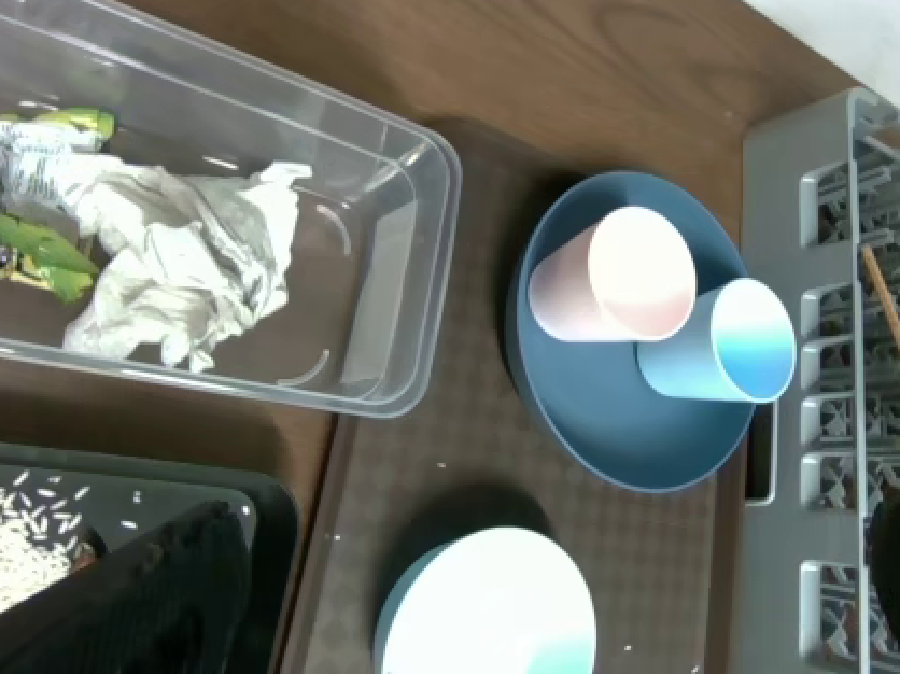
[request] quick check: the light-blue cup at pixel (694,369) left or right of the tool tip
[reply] right
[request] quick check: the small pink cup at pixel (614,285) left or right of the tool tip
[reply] right
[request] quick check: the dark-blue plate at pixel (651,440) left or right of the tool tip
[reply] right
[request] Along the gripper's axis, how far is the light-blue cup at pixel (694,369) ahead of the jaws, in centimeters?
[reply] 29.4 centimeters
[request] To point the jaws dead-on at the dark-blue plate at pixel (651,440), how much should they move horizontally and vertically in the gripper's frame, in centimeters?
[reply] right 6.5 centimeters, then down 22.6 centimeters
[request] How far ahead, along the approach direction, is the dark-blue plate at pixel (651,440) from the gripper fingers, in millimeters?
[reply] 306 millimeters
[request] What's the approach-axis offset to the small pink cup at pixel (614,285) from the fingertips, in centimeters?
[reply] 27.5 centimeters
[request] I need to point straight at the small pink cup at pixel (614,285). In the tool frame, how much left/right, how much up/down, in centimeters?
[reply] right 3.4 centimeters, then down 9.6 centimeters
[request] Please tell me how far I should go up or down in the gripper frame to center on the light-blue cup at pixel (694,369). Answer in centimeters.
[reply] down 16.2 centimeters
